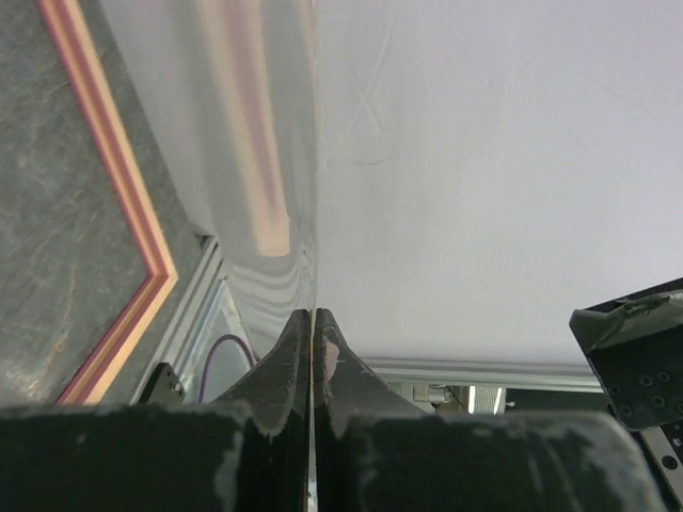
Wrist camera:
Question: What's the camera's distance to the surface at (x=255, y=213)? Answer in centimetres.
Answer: 63.1

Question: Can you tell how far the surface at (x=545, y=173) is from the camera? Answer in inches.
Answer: 21.3

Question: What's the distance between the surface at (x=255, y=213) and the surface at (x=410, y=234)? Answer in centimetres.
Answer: 21.2

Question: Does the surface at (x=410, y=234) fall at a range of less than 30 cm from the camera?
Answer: no

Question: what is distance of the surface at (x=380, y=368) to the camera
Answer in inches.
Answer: 31.6

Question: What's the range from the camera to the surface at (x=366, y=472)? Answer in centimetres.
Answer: 3.1

